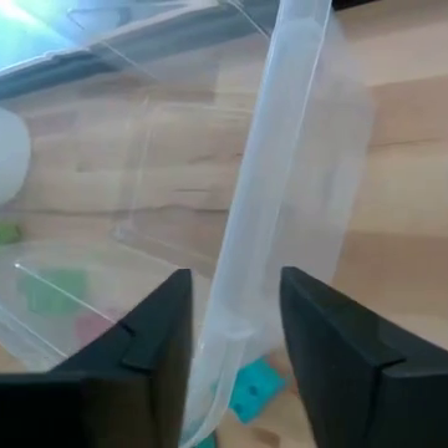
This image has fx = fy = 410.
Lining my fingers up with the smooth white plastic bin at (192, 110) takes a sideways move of 2.1cm to the left.
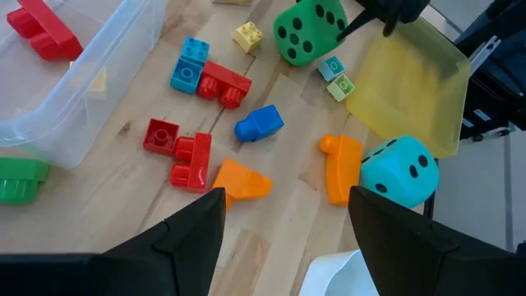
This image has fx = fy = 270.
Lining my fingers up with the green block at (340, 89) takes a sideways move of 11.0cm to the right.
